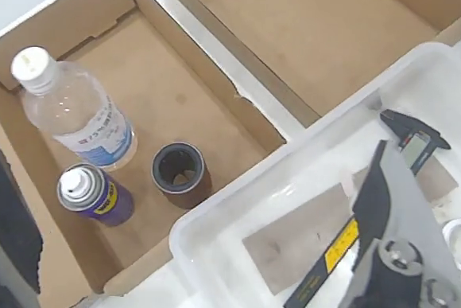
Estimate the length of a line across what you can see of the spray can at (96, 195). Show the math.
Physical size ≈ 4.4 cm
Opposite edges: (86, 217), (107, 172)
Apparent size = √((107 - 86)² + (217 - 172)²) = 50 px
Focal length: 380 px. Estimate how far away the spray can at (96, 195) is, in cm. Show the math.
Distance = focal length · physical size / apparent size = 380 · 4.4 / 50 = 33.4 cm
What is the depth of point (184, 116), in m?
0.448
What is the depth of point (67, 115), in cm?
31.8
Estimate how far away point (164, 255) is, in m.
0.361
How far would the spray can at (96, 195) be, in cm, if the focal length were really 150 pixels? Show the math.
Distance = focal length · physical size / apparent size = 150 · 4.4 / 50 = 13.2 cm
